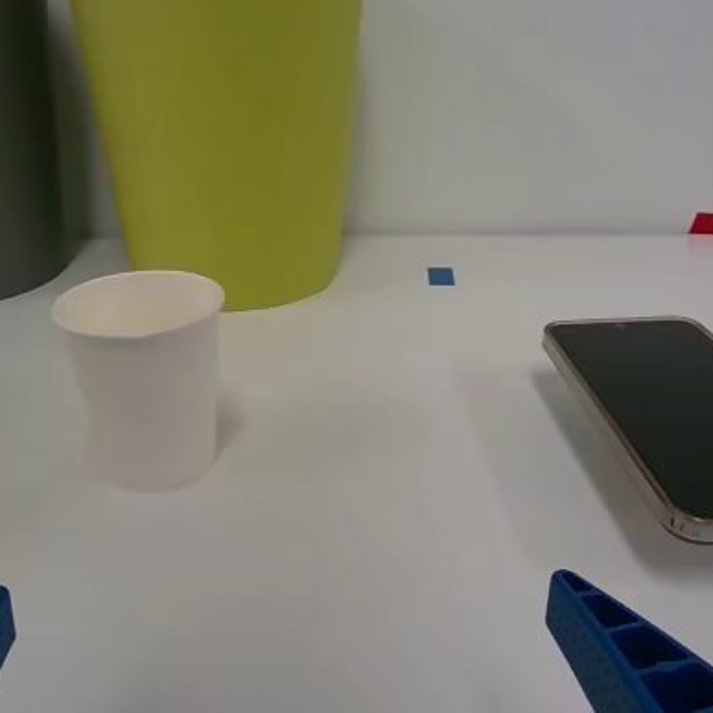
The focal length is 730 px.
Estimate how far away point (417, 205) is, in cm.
63.0
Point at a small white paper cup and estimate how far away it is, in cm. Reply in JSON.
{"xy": [142, 374], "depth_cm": 28.6}
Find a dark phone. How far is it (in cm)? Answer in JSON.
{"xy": [653, 417], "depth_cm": 29.5}
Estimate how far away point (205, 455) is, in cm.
33.1
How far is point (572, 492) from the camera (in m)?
0.313
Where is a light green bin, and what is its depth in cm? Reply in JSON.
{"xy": [220, 104], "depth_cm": 43.0}
